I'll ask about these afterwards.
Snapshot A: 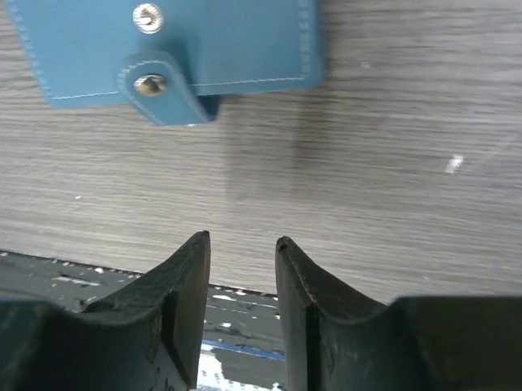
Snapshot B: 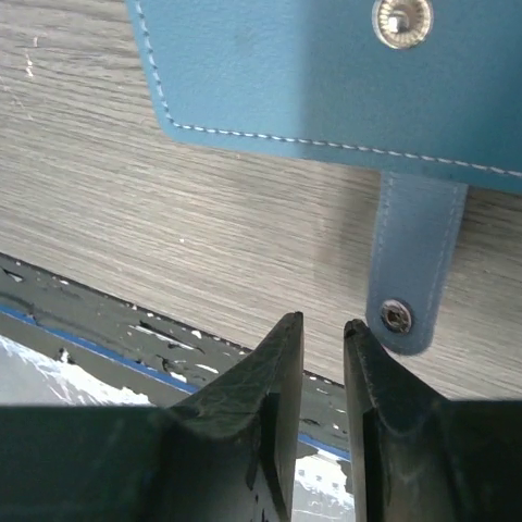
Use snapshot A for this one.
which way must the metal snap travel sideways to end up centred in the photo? right
